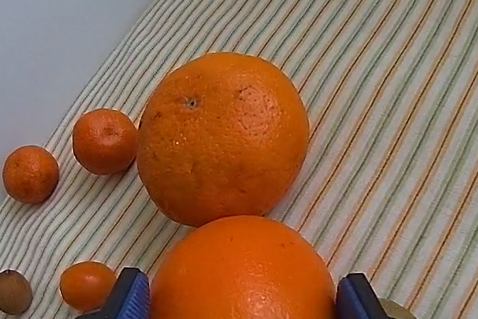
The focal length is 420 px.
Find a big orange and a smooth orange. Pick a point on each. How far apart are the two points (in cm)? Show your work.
Big orange: pixel (221, 144), depth ≈ 14.5 cm
Smooth orange: pixel (104, 135), depth ≈ 21.3 cm
Gap in the image plane ≈ 6.6 cm
Depth gap = 21.3 - 14.5 = 6.8 cm
Total distance = sqrt(gap in the image plane^2 + depth gap^2) = sqrt(6.6^2 + 6.8^2) = 9.5 cm
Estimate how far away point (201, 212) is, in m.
0.153
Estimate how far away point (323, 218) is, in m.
0.167
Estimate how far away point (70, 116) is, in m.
0.281
